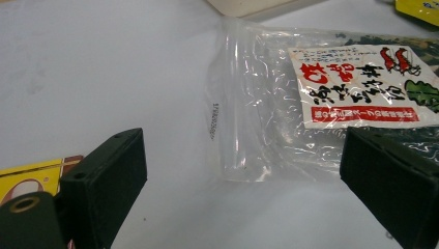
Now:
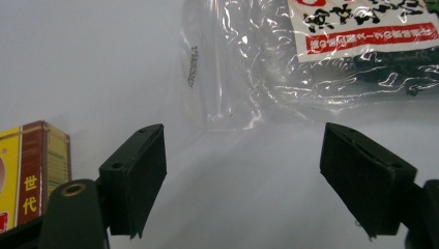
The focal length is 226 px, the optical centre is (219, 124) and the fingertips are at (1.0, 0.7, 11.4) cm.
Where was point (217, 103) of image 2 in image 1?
[233, 155]
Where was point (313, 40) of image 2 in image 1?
[317, 111]
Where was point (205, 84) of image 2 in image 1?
[224, 137]
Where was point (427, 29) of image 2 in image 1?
[408, 112]
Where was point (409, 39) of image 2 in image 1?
[395, 119]
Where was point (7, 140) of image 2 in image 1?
[49, 170]
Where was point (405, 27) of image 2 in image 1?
[391, 109]
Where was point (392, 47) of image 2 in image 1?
[382, 124]
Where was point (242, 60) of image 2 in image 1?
[258, 121]
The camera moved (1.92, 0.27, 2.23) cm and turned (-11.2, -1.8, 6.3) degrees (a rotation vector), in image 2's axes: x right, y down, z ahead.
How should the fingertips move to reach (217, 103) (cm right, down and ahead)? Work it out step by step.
Match in image 1: (233, 155)
Lens distortion: small
Without the rotation = (233, 155) rotated by (11.2, 1.8, -6.3) degrees = (241, 109)
Disparity in x = 241 - 217 = 24 px
Pixels from centre = 241 - 219 = 22 px
Depth = (focal length * move right - pixels from centre * move ahead) / disparity = (226 * 1.92 - 22 * 2.23) / 24 = (433.92 - 49.06) / 24 = 384.86 / 24 = 16.0 cm
Right of the camera = (x - centre x) * depth / focal length = (217 - 219) * 16.0 / 226 = -0.1 cm
Down from the camera = (y - centre y) * depth / focal length = (103 - 124) * 16.0 / 226 = -1.5 cm
From the fingertips = (right, down, depth) - fingertips = (-0.1, -1.5, 16.0) - (1.0, 0.7, 11.4) = (-1.1, -2.2, 4.6) cm
Would the fingertips close on that exact spot? no
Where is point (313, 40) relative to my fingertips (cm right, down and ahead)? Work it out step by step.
Match in image 1: (317, 111)
Lens distortion: small
Without the rotation = (317, 111) rotated by (11.2, 1.8, -6.3) degrees = (325, 53)
Disparity in y = 53 - 40 = 13 px
Pixels from centre = 53 - 124 = -71 px
Depth = (focal length * move down - pixels from centre * move ahead) / disparity = (226 * 0.27 - (-71) * 2.23) / 13 = (61.02 - (-158.33)) / 13 = 219.35 / 13 = 16.9 cm
Right of the camera = (x - centre x) * depth / focal length = (313 - 219) * 16.9 / 226 = 7.0 cm
Down from the camera = (y - centre y) * depth / focal length = (40 - 124) * 16.9 / 226 = -6.3 cm
From the fingertips = (right, down, depth) - fingertips = (7.0, -6.3, 16.9) - (1.0, 0.7, 11.4) = (6.0, -7.0, 5.5) cm
Would the fingertips close on that exact spot? no
